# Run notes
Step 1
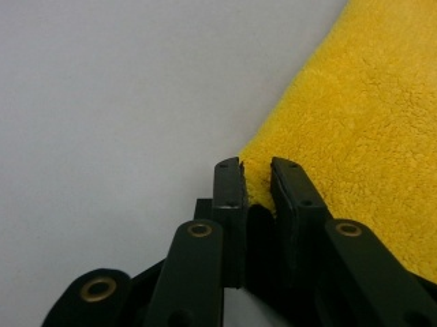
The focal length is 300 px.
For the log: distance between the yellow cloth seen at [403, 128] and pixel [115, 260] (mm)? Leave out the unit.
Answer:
123
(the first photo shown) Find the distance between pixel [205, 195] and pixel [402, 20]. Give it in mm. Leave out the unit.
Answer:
137
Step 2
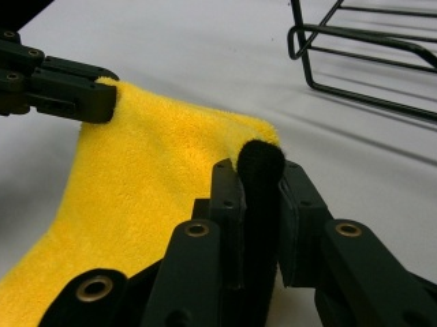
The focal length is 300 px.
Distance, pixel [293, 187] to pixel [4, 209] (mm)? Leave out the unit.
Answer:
247
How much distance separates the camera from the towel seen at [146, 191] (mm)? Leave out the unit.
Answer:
164
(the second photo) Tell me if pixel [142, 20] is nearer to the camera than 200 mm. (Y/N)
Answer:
N
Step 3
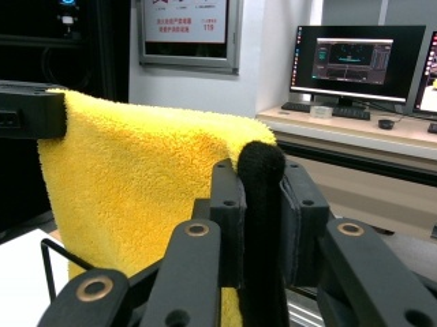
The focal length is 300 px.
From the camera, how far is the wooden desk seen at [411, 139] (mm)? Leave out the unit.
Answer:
1092
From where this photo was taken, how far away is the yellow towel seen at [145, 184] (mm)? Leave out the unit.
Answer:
140
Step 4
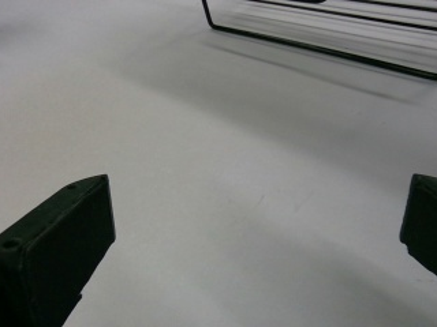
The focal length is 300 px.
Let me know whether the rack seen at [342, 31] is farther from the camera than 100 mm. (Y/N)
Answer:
Y
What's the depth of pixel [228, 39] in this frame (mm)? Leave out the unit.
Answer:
266
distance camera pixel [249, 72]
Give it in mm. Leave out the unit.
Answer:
226
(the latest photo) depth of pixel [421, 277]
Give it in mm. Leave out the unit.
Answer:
116
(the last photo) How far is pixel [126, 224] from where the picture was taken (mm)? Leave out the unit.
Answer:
164
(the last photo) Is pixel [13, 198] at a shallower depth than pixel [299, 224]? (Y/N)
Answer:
N
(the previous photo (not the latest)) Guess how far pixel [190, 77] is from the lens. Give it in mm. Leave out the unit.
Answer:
1539
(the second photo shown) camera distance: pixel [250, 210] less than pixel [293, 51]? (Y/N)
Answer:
Y
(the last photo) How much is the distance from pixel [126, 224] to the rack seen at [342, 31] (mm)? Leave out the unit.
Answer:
216
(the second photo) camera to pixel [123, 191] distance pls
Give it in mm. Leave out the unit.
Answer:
169
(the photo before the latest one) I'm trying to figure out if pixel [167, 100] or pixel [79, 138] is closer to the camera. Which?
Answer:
pixel [79, 138]
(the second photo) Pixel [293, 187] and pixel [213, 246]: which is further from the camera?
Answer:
pixel [293, 187]
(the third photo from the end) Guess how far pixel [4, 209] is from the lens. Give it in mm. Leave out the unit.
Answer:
239
